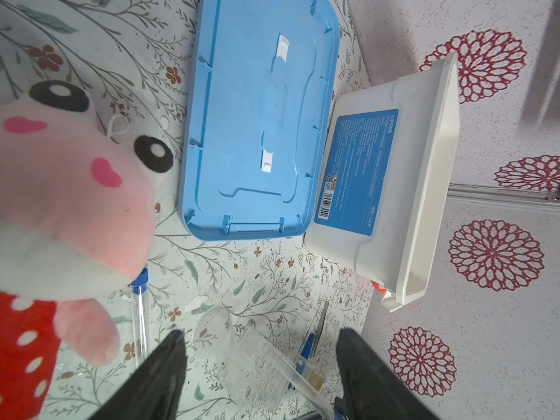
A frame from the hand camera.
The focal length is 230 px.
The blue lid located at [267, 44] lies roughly 30.9 cm from the fingertips.
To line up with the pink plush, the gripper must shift left.
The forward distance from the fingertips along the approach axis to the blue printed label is 30.6 cm.
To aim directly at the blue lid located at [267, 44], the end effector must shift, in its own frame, up.
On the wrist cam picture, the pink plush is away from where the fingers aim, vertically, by 4.7 cm up.
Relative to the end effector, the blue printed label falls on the right.
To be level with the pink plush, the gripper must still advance 4.0 cm.
